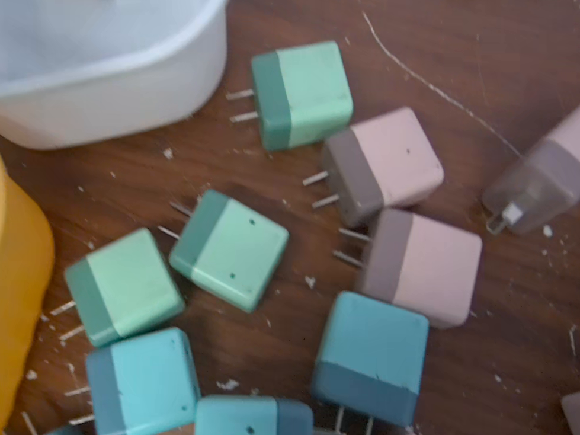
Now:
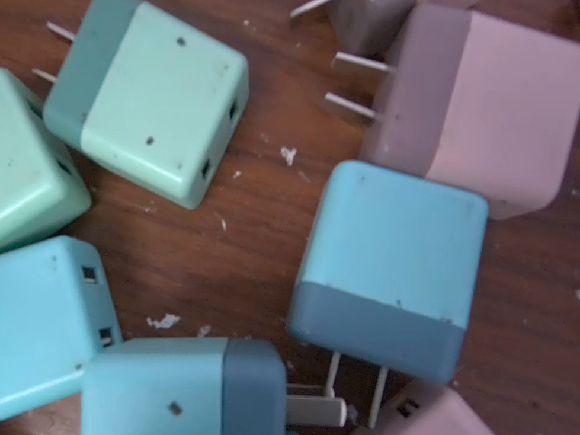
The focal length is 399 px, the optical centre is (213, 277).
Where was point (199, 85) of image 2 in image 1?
[261, 245]
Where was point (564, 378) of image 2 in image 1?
out of view
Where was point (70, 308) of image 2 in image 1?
[180, 371]
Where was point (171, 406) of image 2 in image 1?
[248, 429]
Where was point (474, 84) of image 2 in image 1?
[417, 253]
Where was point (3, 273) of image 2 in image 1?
[140, 348]
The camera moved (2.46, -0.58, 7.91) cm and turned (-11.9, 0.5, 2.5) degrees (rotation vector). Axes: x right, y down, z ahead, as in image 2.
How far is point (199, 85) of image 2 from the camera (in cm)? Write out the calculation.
In image 1: (261, 245)
Lens distortion: small, but non-square pixels can throw off triangulation
Depth: about 11.2 cm
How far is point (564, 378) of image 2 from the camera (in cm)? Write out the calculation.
In image 1: out of view, so can't triangulate
Depth: about 12.5 cm
